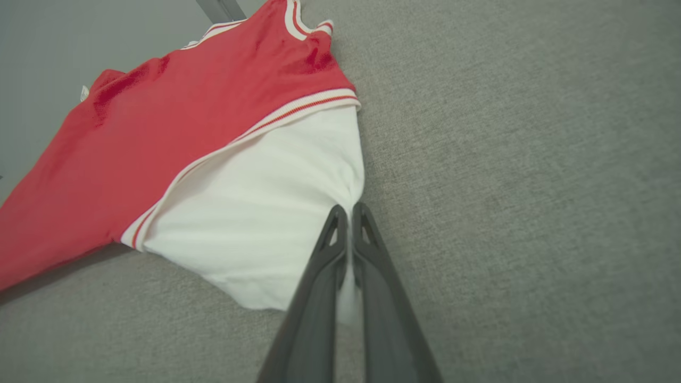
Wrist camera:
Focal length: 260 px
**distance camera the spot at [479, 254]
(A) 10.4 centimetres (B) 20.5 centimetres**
(A)

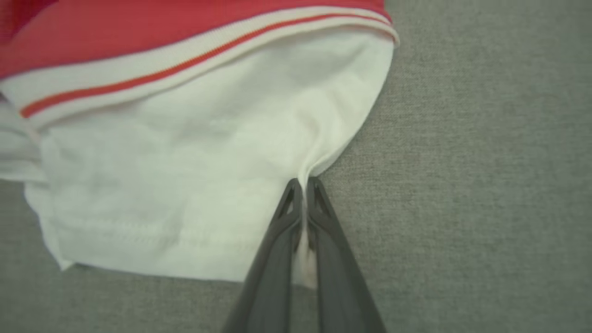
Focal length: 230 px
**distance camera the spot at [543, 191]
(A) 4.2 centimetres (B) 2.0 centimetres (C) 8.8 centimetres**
(C)

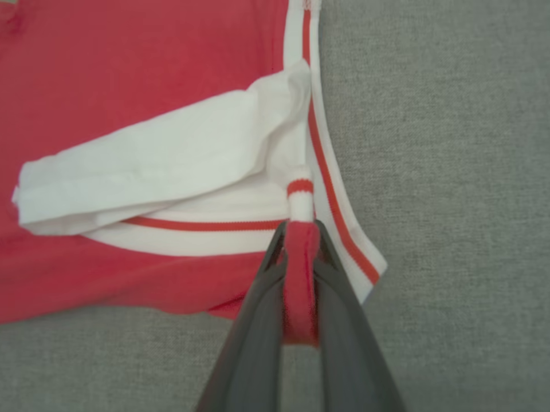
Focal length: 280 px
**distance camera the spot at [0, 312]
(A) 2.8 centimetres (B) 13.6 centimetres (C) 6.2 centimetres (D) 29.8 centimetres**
(B)

